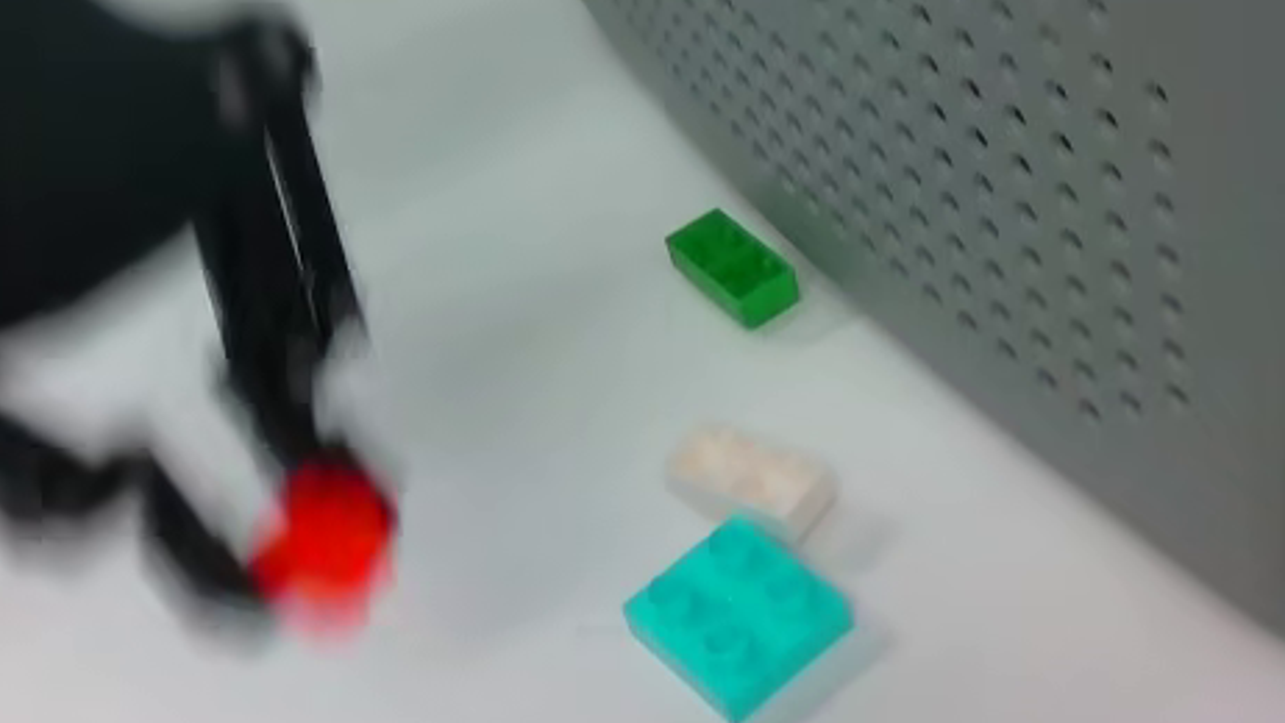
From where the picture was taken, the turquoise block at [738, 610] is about 12.7 inches away.
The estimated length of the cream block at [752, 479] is 1.4 inches.
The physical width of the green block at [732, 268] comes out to 0.7 inches.
